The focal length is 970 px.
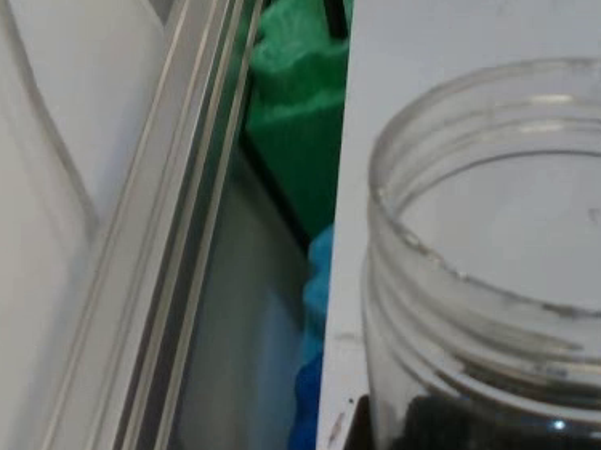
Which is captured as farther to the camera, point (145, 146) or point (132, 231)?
point (145, 146)

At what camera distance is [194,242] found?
657 mm

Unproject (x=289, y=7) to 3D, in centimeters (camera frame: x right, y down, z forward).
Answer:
(-0.9, -19.0, 85.9)

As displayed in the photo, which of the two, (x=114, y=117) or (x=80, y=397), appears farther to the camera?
(x=114, y=117)

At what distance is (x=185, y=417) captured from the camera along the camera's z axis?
2.411 ft

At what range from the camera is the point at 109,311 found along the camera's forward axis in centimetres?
58.4

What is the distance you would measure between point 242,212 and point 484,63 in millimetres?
377

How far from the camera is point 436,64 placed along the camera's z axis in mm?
622

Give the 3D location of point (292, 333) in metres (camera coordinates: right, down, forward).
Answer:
(-0.008, 0.110, 0.973)

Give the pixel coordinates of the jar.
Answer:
(592, 321)

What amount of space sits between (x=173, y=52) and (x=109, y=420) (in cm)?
37.4

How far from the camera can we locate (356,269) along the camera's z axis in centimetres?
51.7

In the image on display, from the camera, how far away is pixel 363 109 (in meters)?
0.619

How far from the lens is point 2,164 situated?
24.28 inches

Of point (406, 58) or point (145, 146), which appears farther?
point (145, 146)

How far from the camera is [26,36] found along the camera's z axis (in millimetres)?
670

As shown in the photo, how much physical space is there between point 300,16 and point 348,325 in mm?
418

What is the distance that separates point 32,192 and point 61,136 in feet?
0.191
